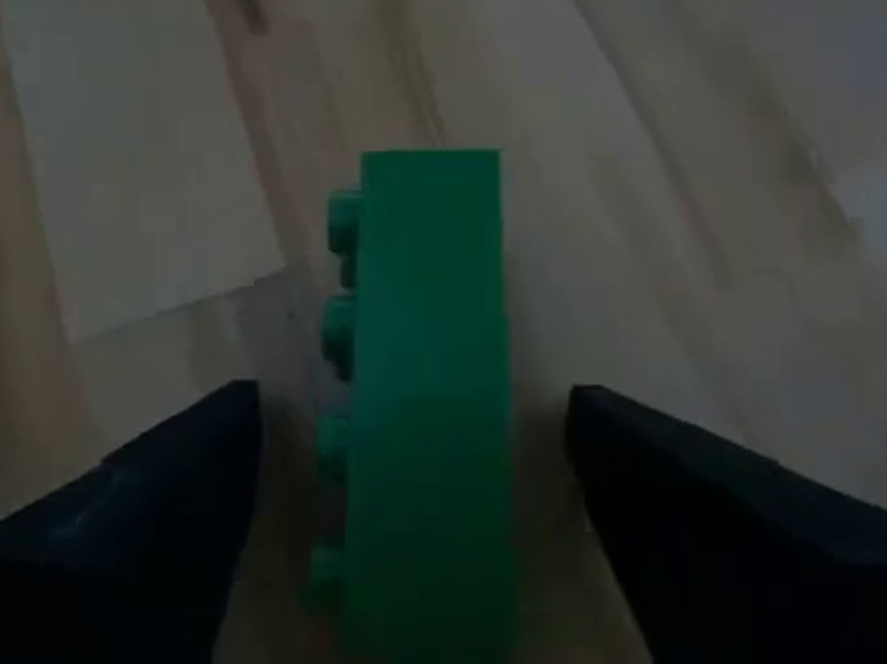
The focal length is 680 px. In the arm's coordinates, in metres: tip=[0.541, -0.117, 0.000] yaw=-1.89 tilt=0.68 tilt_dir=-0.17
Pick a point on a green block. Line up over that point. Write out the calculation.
Green block: at (429, 470)
Where the gripper would land: (424, 409)
Gap right in the picture ≈ 0.001 m
Gap up in the picture ≈ -0.012 m
Picture right, in the arm's axes = (cos(yaw), sin(yaw)) = (cos(-1.89), sin(-1.89)) = (-0.314, -0.949)
Picture up, in the arm's axes = (-sin(yaw), cos(yaw)) = (0.949, -0.314)
Move = gap right × picture right + gap up × picture up = 0.001 × (-0.314, -0.949) + (-0.012) × (0.949, -0.314) = (-0.012, 0.003) m
Goal = tip + move = (0.541, -0.117) + (-0.012, 0.003) = (0.529, -0.114) m
Distance to move = √((-0.012)² + 0.003²) = 0.012 m
Lined up before moving (within 0.02 m)? 0.012 < 0.02, so yes
